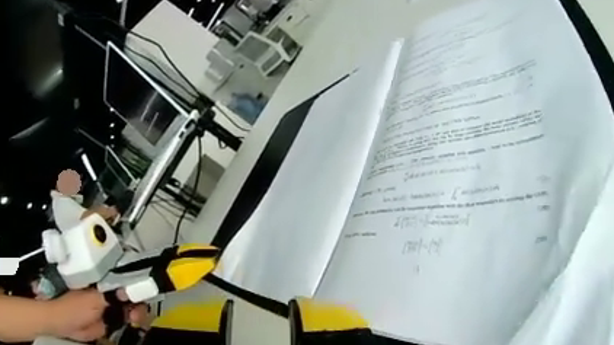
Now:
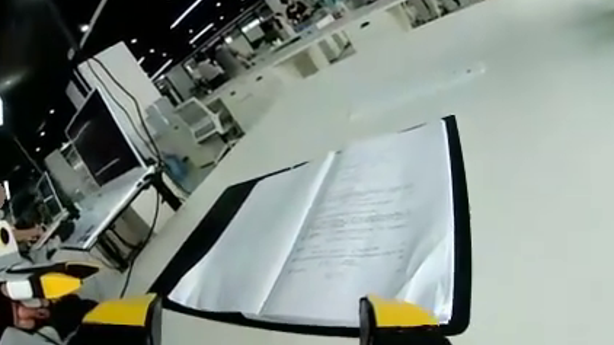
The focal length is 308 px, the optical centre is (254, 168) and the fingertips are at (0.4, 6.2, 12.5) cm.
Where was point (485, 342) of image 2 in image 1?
out of view
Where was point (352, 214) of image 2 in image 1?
[442, 127]
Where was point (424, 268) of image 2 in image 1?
[590, 236]
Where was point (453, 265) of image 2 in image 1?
out of view
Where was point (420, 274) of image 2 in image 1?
[584, 248]
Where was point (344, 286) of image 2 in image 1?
[441, 266]
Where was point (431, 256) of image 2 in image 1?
[600, 209]
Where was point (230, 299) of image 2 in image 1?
[275, 274]
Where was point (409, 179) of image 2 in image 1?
[523, 55]
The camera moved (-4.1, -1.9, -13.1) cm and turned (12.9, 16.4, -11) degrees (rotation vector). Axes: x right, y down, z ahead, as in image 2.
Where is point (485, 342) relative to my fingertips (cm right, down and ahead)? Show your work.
In image 1: out of view, so can't triangulate
Depth ≈ 13.5 cm
Right of the camera ≈ 15.2 cm
Down from the camera ≈ 11.5 cm
From the fingertips = (right, down, depth) − fingertips = (15.2, 11.5, 13.5) − (0.4, 6.2, 12.5) = (14.8, 5.3, 1.0) cm
Between the fingers? no
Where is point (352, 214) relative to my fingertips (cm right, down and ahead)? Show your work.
In image 1: (442, 127)
Lens distortion: too large to triangulate
Depth ≈ 32.9 cm
Right of the camera ≈ 11.0 cm
Down from the camera ≈ 5.2 cm
From the fingertips = (right, down, depth) − fingertips = (11.0, 5.2, 32.9) − (0.4, 6.2, 12.5) = (10.6, -1.0, 20.4) cm
Between the fingers? no
